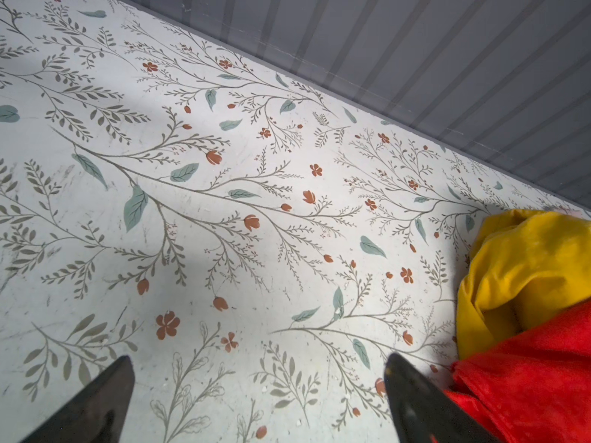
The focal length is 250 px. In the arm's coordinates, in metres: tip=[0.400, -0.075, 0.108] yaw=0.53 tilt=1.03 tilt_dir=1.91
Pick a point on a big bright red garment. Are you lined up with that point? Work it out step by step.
Big bright red garment: at (537, 388)
Where the gripper would land if lowered vertically: (215, 379)
Error right in the picture ≈ 0.233 m
Error up in the picture ≈ -0.008 m
Picture right, in the arm's axes = (cos(yaw), sin(yaw)) = (cos(0.53), sin(0.53)) = (0.863, 0.506)
Picture up, in the arm's axes = (-sin(yaw), cos(yaw)) = (-0.506, 0.863)
Move = error right × picture right + error up × picture up = 0.233 × (0.863, 0.506) + (-0.008) × (-0.506, 0.863) = (0.205, 0.111) m
Goal = tip + move = (0.400, -0.075) + (0.205, 0.111) = (0.605, 0.036) m
Distance to move = √(0.205² + 0.111²) = 0.233 m
Lined up (within 0.02 m)? 0.233 ≥ 0.02, so no
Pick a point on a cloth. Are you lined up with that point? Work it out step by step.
Cloth: at (544, 260)
Where the gripper would land if lowered vertically: (215, 379)
Error right in the picture ≈ 0.271 m
Error up in the picture ≈ 0.082 m
Picture right, in the arm's axes = (cos(yaw), sin(yaw)) = (cos(0.53), sin(0.53)) = (0.863, 0.506)
Picture up, in the arm's axes = (-sin(yaw), cos(yaw)) = (-0.506, 0.863)
Move = error right × picture right + error up × picture up = 0.271 × (0.863, 0.506) + 0.082 × (-0.506, 0.863) = (0.192, 0.208) m
Goal = tip + move = (0.400, -0.075) + (0.192, 0.208) = (0.592, 0.133) m
Distance to move = √(0.192² + 0.208²) = 0.283 m
Lined up (within 0.02 m)? 0.283 ≥ 0.02, so no
